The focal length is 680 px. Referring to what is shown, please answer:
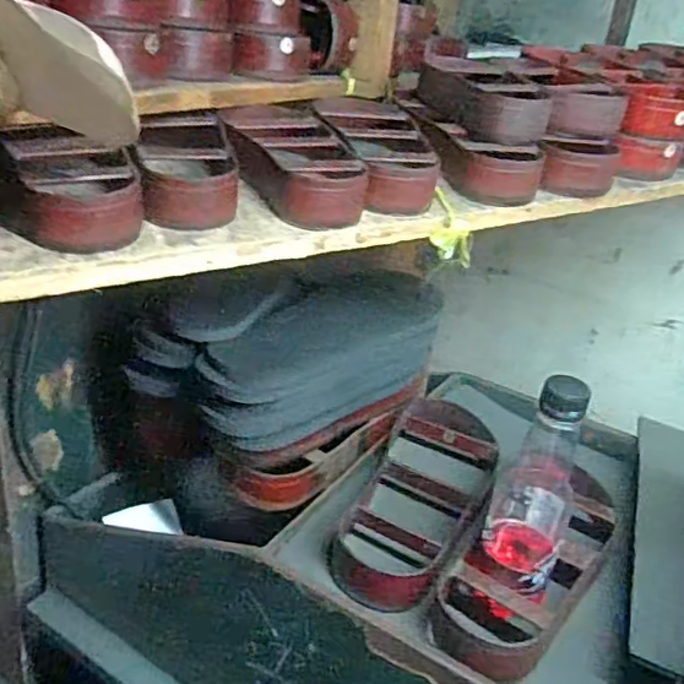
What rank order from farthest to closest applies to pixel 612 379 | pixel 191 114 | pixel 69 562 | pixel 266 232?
pixel 612 379 → pixel 69 562 → pixel 191 114 → pixel 266 232

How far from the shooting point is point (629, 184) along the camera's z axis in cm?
67.2

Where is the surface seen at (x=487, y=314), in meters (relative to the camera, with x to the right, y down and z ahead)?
(0.359, -0.068, 1.682)

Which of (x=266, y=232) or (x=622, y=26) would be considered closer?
(x=266, y=232)

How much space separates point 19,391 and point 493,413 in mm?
511

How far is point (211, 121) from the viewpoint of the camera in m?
0.568

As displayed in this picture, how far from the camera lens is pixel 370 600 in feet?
1.709

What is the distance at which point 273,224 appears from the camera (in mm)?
513

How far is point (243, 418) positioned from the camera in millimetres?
563

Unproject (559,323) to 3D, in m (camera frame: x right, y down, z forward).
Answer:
(0.523, -0.046, 1.639)

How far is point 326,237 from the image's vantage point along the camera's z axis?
20.21 inches

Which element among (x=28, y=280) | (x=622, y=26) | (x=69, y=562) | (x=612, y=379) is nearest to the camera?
(x=28, y=280)

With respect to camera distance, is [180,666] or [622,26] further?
[622,26]

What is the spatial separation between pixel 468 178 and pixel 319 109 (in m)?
0.168

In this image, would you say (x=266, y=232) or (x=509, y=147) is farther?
(x=509, y=147)

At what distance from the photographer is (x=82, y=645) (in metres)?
0.680

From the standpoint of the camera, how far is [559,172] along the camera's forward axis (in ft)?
2.097

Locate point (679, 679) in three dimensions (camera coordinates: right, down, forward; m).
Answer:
(0.215, 0.215, 0.436)

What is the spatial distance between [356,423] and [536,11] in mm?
1154

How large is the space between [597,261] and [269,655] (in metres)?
1.259

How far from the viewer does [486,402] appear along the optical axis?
81.1 cm

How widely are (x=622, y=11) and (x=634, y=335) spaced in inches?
29.02

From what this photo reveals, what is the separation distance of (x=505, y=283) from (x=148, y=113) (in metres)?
1.234
